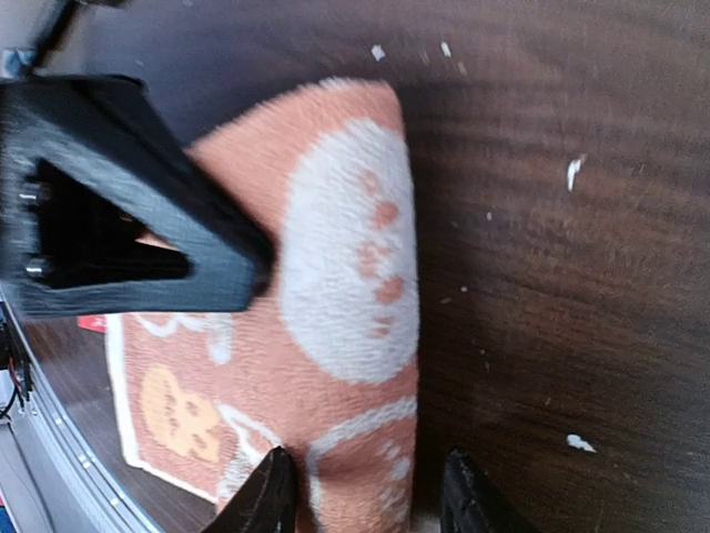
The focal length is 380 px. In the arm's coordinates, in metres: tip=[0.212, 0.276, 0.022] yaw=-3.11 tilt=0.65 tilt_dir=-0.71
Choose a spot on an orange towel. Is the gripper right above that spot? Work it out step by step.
Orange towel: pixel (308, 372)
Going straight down, the gripper lands at: (366, 465)
Offset right in the image ≈ -0.007 m
Offset up in the image ≈ 0.030 m
Image right, in the arm's axes = (cos(yaw), sin(yaw)) = (cos(-3.11), sin(-3.11)) = (-1.000, -0.032)
Image up, in the arm's axes = (-sin(yaw), cos(yaw)) = (0.032, -1.000)
Move = offset right × image right + offset up × image up = -0.007 × (-1.000, -0.032) + 0.030 × (0.032, -1.000) = (0.008, -0.030) m
Target = tip + move = (0.212, 0.276) + (0.008, -0.030) = (0.220, 0.246) m
Distance to move = √(0.008² + (-0.030)²) = 0.031 m
Lined up (within 0.02 m)? 0.031 ≥ 0.02, so no
